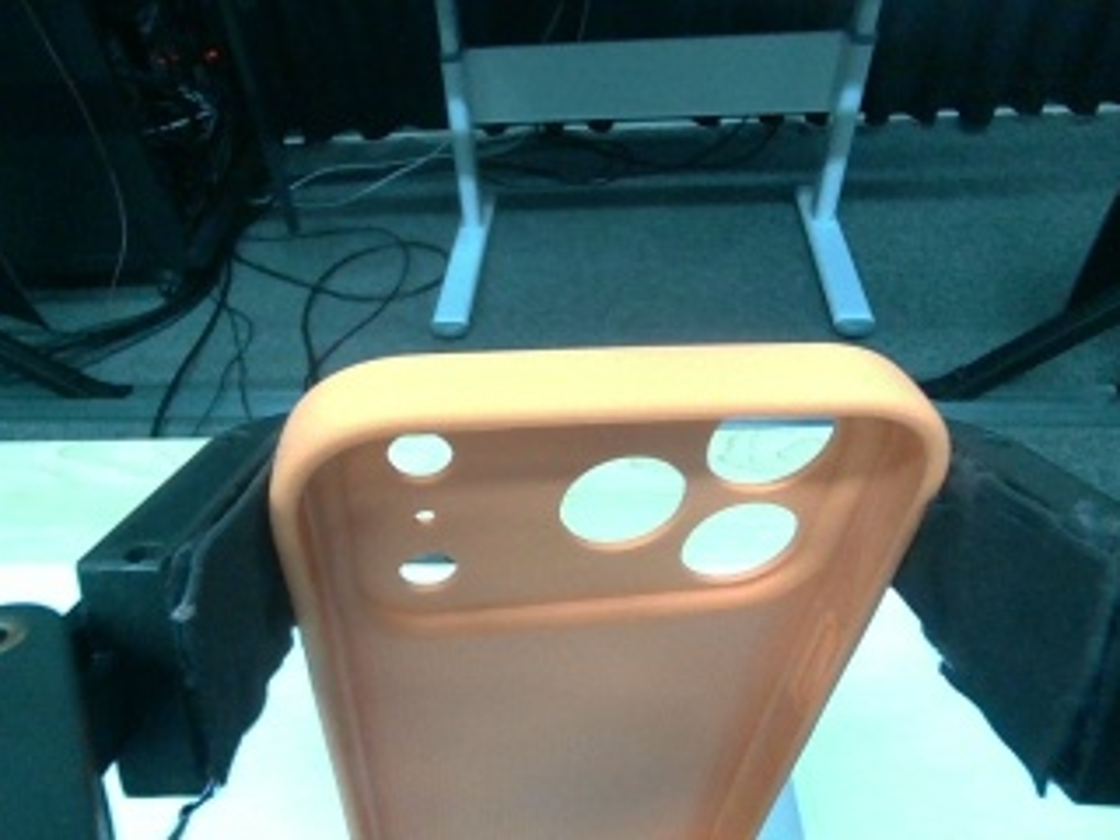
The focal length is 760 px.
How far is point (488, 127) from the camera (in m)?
2.030
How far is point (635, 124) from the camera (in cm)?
203.9
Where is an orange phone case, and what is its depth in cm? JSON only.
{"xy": [572, 691], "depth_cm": 10.5}
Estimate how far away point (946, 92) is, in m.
1.898
